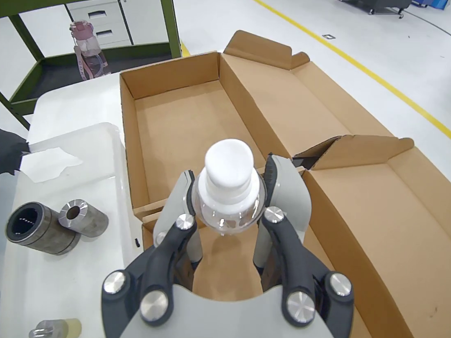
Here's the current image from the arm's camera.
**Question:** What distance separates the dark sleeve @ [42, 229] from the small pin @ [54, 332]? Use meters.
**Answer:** Around 0.112 meters.

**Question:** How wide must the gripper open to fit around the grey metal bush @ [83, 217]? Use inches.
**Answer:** roughly 1.6 inches

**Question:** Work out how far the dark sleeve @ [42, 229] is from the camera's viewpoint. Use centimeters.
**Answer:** Looks like 21.7 centimeters.

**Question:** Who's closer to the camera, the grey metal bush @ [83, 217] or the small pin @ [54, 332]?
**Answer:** Going with the small pin.

